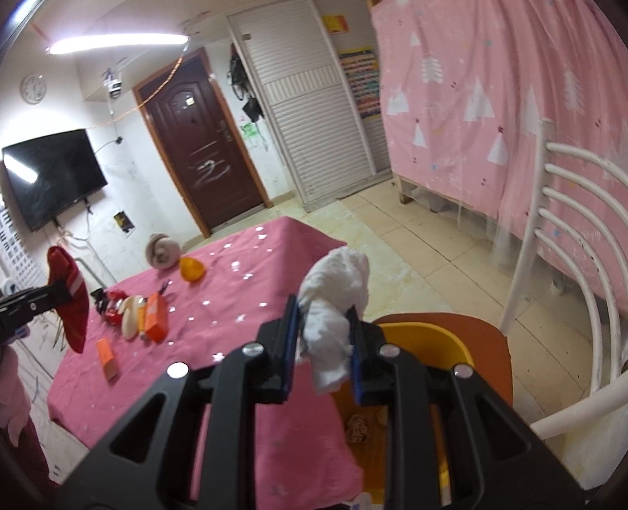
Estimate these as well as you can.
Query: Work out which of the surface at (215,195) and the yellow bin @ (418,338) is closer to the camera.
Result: the yellow bin @ (418,338)
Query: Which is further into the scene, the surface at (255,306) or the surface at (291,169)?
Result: the surface at (291,169)
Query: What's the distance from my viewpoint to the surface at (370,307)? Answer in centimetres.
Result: about 115.2 cm
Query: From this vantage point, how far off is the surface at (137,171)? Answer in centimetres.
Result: about 201.3 cm
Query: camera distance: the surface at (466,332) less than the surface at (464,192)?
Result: yep
